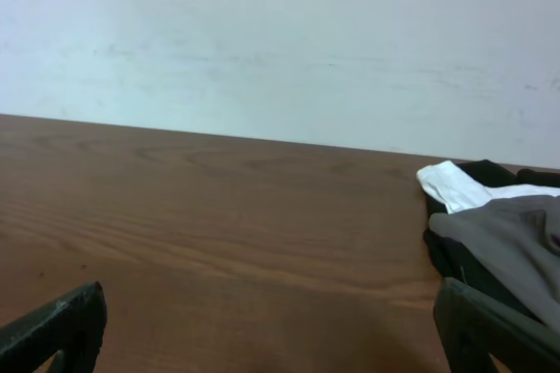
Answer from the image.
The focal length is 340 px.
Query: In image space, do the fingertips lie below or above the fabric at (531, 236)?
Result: below
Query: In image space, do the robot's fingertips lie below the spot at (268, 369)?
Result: no
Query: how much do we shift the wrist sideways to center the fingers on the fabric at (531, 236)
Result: 25.1 cm to the right
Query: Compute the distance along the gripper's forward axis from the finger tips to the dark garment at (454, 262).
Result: around 18.8 cm
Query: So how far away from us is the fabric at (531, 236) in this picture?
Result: around 31.8 cm
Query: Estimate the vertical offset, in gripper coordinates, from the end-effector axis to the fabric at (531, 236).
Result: 10.6 cm down
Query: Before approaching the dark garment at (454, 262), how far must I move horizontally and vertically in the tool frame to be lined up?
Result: 17.8 cm to the right / 12.8 cm down
